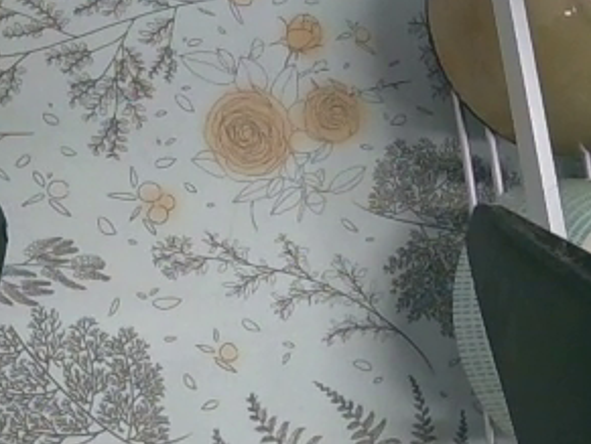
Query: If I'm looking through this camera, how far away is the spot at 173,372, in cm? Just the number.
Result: 31.8
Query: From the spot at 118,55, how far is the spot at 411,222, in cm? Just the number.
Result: 14.9
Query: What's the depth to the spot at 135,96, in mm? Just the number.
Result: 329
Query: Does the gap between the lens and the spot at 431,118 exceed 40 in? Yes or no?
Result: No.
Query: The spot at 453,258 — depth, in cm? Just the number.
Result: 37.0
